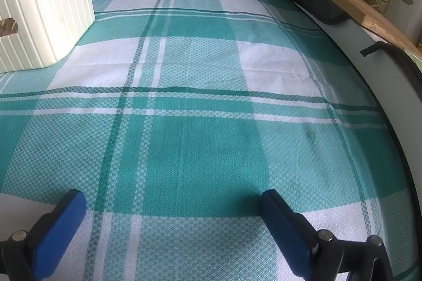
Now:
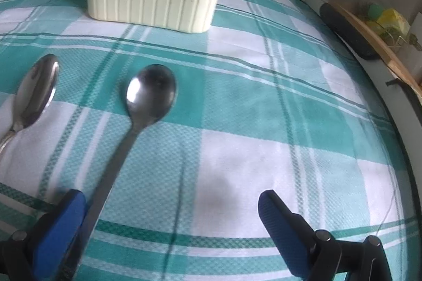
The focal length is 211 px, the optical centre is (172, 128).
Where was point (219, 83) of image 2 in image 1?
[35, 131]
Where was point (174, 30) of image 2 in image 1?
[30, 69]
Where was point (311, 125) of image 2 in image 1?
[155, 171]
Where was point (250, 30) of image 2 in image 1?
[126, 34]
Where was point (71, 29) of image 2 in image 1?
out of view
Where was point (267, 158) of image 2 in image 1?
hidden
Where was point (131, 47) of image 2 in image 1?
out of view
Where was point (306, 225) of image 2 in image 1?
on the gripper
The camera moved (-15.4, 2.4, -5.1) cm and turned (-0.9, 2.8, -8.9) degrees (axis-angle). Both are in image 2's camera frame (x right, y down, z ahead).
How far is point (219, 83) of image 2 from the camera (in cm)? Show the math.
Same point in image 1: (35, 131)
Lens distortion: too large to triangulate
Depth by eye ~ 18.5 cm
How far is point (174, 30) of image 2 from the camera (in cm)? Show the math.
Same point in image 1: (30, 69)
Lens distortion: too large to triangulate
Depth by eye ~ 23.1 cm
